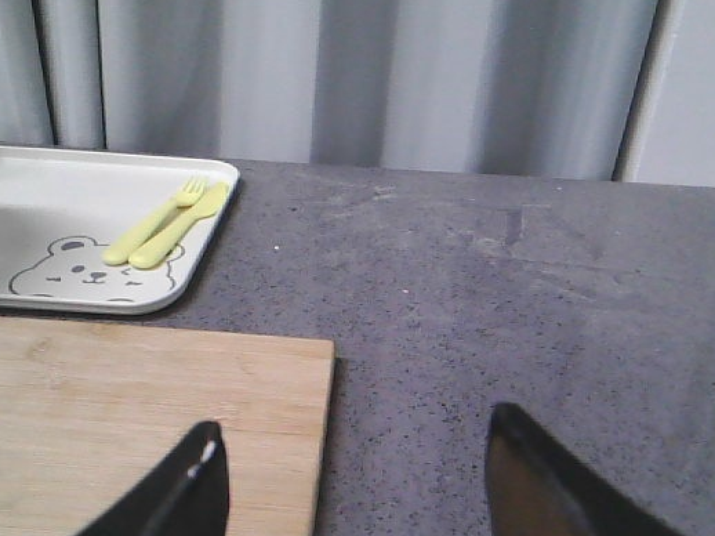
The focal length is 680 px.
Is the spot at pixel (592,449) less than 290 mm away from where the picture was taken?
no
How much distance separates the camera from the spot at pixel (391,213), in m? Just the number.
0.628
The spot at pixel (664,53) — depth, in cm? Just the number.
66.0
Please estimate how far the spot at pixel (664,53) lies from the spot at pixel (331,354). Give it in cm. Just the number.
47.3
